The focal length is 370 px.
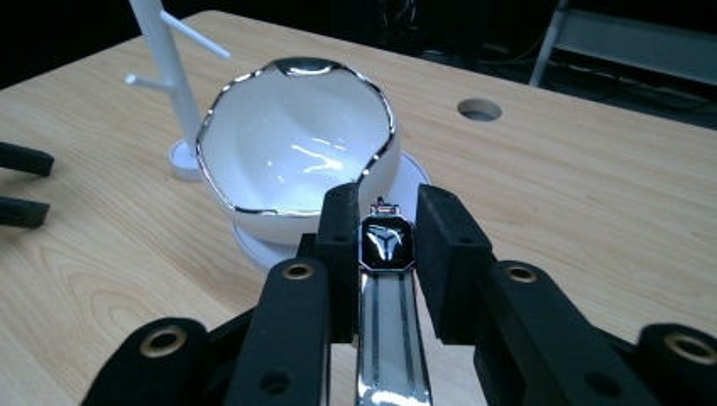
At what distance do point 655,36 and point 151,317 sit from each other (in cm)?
171.7

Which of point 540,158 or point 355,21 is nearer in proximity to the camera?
point 540,158

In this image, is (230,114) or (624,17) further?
(624,17)

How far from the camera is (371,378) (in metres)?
0.070

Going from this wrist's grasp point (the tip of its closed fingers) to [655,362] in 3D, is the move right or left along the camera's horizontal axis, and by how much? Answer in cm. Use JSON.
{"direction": "right", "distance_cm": 3.7}

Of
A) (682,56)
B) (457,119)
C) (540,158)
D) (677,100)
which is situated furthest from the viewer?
(677,100)

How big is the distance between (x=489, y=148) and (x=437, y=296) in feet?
1.041

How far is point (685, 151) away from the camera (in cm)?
36.2

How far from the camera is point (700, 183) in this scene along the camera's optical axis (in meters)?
0.329

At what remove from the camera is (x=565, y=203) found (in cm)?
31.4

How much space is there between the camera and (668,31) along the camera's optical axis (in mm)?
1265

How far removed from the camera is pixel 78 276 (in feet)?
0.892

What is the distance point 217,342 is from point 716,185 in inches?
17.17

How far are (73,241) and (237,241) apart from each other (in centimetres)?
14.2

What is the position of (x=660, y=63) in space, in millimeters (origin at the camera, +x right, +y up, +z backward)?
(1102, 508, -1330)

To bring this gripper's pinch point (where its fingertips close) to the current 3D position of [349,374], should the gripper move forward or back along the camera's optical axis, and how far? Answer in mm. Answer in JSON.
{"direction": "forward", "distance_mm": 106}

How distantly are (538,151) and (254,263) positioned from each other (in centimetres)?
28.8

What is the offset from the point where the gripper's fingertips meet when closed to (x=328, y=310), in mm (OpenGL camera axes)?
(-14, -13, 47)

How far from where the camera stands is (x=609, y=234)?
0.290m

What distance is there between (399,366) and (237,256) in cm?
23.2

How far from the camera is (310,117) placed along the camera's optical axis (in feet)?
0.988

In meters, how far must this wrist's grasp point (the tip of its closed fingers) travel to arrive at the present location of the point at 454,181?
0.238

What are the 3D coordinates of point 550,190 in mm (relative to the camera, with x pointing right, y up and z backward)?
(171, 11, -325)

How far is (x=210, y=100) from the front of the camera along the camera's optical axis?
446mm

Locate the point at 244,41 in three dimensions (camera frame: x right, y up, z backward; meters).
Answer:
(-0.176, 0.250, -0.567)

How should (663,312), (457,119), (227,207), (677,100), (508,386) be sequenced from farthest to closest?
(677,100), (457,119), (663,312), (227,207), (508,386)

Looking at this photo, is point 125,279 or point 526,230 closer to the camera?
point 125,279
